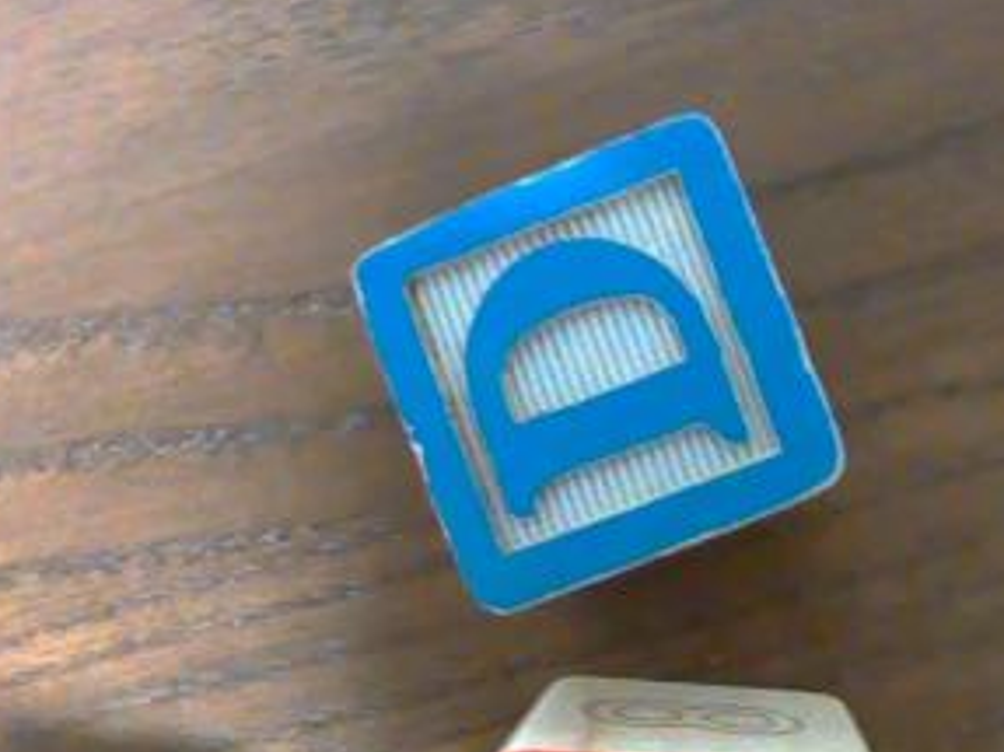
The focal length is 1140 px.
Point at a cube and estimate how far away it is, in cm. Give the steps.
Location: (582, 327)
Endpoints: (411, 438), (782, 292)
Size in pixels = sqrt((782 - 411)**2 + (438 - 292)**2) = 399 px
Real size ~ 3.0 cm
Depth = focal length * real size / size in pixels = 1140 * 3.0 / 399 = 8.6 cm
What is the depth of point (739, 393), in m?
0.085
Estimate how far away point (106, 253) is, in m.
0.121
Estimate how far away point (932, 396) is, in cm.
11.3
